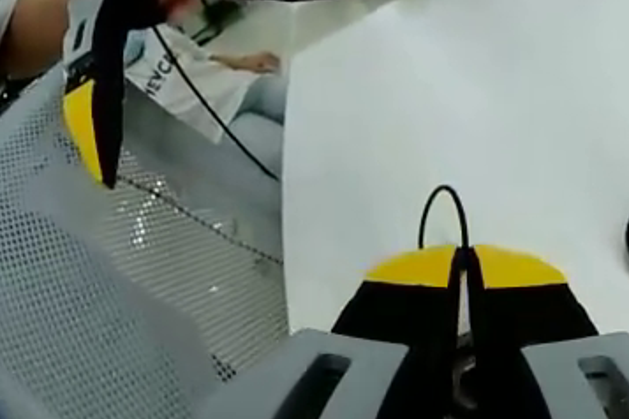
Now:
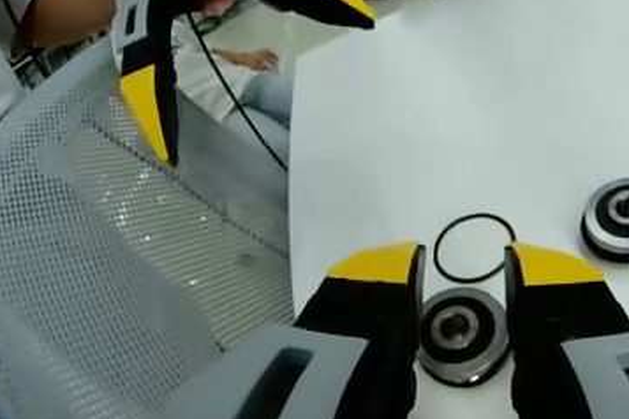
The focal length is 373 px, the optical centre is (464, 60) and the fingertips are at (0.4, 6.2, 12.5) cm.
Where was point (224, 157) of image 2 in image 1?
[207, 171]
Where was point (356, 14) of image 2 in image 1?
out of view
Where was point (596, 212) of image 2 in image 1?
out of view
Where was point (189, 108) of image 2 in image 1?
[167, 122]
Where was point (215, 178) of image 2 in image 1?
[200, 197]
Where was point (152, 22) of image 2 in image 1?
[99, 35]
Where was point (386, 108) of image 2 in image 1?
[386, 105]
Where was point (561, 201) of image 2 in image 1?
[598, 207]
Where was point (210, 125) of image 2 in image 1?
[191, 138]
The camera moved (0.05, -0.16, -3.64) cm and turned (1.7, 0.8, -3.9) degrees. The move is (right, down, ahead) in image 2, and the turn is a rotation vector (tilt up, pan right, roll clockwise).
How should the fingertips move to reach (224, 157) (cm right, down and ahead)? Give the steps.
In image 1: (207, 171)
Lens distortion: too large to triangulate
Depth by eye ≈ 24.0 cm
Right of the camera ≈ -18.6 cm
Down from the camera ≈ 7.5 cm
From the fingertips = (right, down, depth) - fingertips = (-18.6, 7.5, 24.0) - (0.4, 6.2, 12.5) = (-19.0, 1.3, 11.5) cm
Between the fingers? no
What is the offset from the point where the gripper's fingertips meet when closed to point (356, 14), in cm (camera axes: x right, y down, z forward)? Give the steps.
In image 1: out of view, so can't triangulate
Depth by eye ≈ 17.7 cm
Right of the camera ≈ -5.3 cm
Down from the camera ≈ -2.3 cm
From the fingertips = (right, down, depth) - fingertips = (-5.3, -2.3, 17.7) - (0.4, 6.2, 12.5) = (-5.7, -8.5, 5.2) cm
Between the fingers? no
